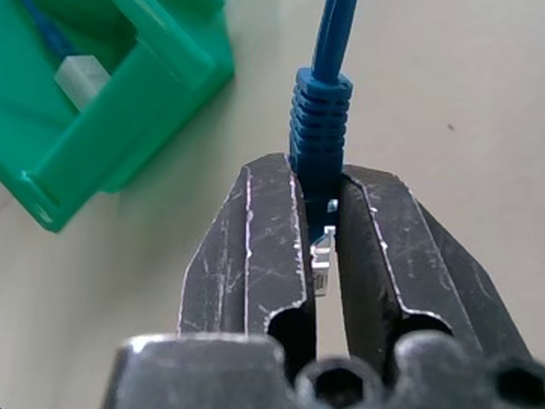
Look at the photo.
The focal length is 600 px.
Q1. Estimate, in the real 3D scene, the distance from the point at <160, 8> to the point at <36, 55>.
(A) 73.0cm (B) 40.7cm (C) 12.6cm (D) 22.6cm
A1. C

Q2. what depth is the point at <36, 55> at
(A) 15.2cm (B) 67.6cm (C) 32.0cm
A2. C

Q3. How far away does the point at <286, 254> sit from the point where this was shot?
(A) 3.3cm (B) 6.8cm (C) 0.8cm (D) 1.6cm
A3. B

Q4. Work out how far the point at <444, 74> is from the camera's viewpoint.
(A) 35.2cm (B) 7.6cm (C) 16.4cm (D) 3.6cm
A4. C

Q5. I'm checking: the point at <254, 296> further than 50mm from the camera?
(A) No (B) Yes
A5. B

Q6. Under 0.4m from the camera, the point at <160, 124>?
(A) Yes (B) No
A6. A

